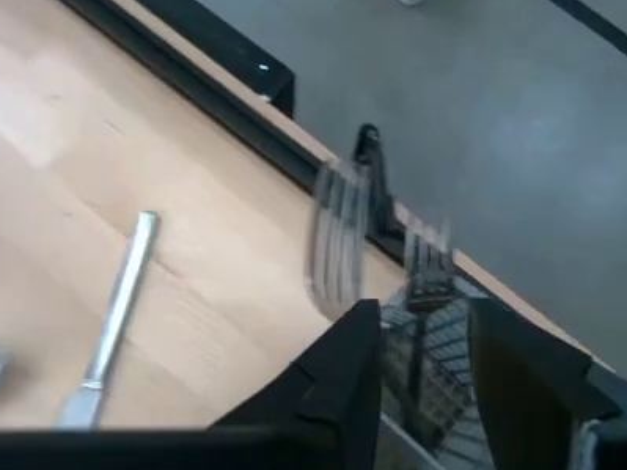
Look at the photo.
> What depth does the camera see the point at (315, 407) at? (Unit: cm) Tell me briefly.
Along the camera's viewing axis, the point at (315, 407) is 6.3 cm out.
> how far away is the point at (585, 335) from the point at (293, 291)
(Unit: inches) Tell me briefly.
The point at (585, 335) lies at a distance from the point at (293, 291) of about 44.5 in.
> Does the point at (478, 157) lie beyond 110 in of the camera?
No
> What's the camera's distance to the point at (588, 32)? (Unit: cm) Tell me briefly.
The range from the camera to the point at (588, 32) is 148.0 cm.
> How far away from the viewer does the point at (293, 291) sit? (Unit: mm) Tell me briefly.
Measured from the camera, the point at (293, 291) is 350 mm away.
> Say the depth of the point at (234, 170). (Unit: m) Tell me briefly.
Measured from the camera, the point at (234, 170) is 0.373 m away.
